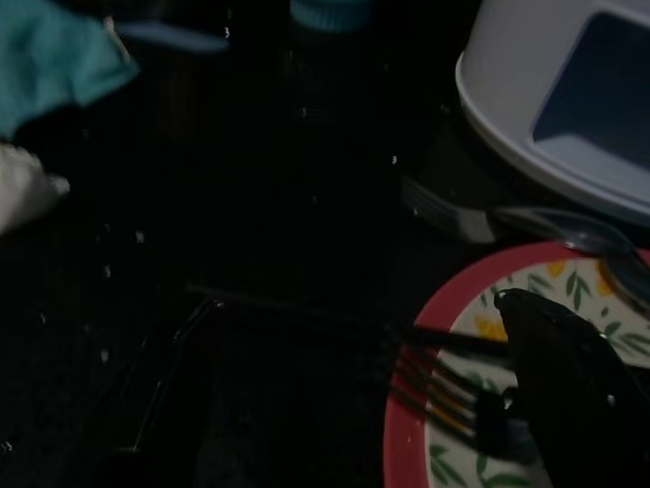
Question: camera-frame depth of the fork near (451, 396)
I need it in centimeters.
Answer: 17.1 cm

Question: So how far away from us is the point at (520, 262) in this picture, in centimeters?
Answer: 22.1 cm

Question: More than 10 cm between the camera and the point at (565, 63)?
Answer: yes

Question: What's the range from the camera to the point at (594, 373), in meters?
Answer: 0.075 m

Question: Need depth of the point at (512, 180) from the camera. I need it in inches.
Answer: 11.6 in

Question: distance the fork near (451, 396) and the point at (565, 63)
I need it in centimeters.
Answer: 17.8 cm

